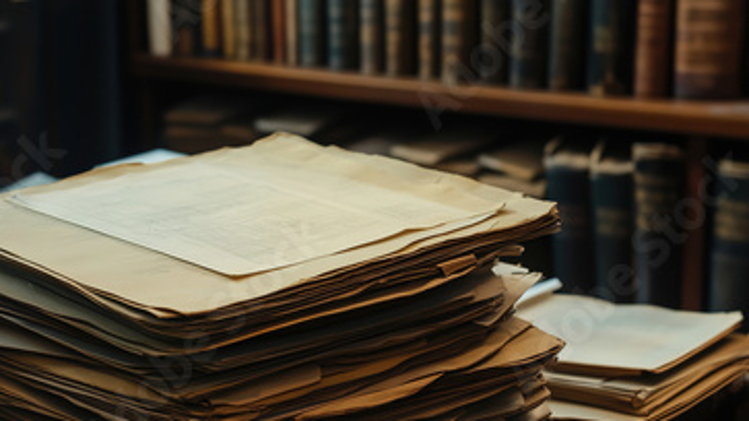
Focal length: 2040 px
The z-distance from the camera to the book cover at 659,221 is 2.68 meters.
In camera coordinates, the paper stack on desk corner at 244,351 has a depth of 1.37 meters.
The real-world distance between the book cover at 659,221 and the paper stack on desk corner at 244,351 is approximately 1.44 meters.
